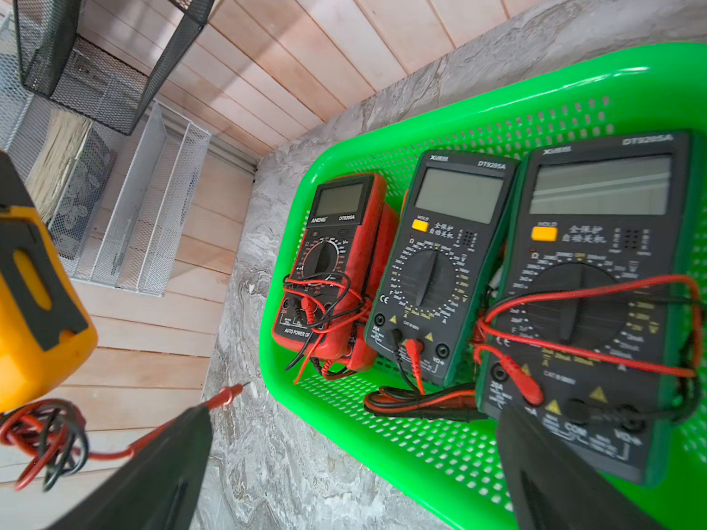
- The distance from the gripper fingertips to the red multimeter seen at column 339, row 243 is what? A rough figure will do.
- 0.23 meters
